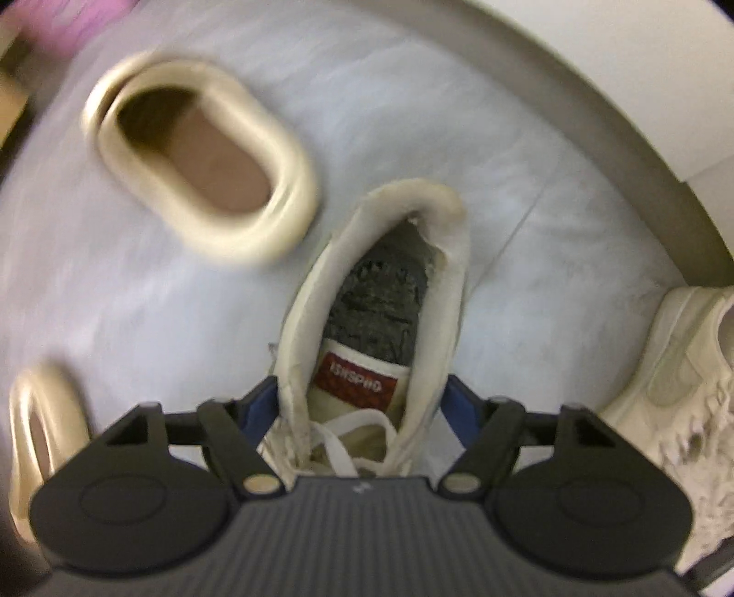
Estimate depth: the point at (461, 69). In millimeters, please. 254 mm
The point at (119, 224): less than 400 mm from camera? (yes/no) yes
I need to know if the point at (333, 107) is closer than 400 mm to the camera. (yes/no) yes
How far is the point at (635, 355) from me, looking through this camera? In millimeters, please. 240 mm
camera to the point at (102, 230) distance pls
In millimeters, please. 244 mm
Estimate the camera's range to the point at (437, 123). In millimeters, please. 250 mm
